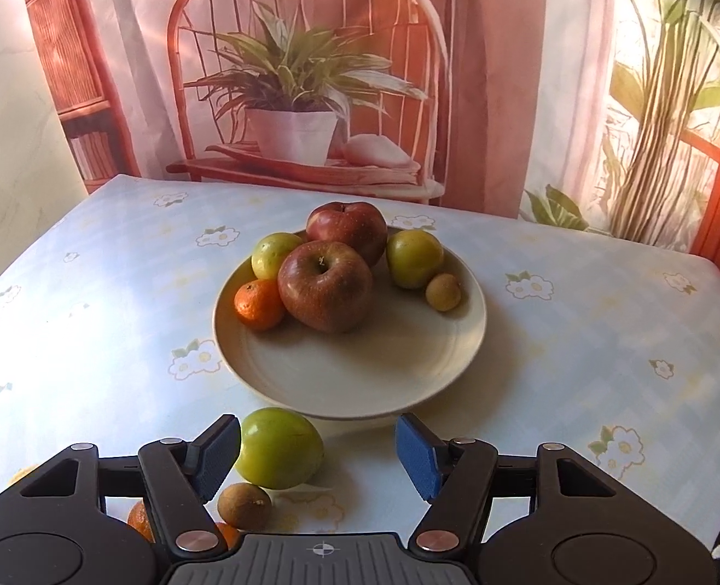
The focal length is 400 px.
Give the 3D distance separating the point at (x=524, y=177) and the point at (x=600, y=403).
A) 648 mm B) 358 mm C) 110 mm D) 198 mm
B
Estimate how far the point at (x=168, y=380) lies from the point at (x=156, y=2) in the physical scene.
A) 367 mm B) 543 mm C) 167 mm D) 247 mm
B
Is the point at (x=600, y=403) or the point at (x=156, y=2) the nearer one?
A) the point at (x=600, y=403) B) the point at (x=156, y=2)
A
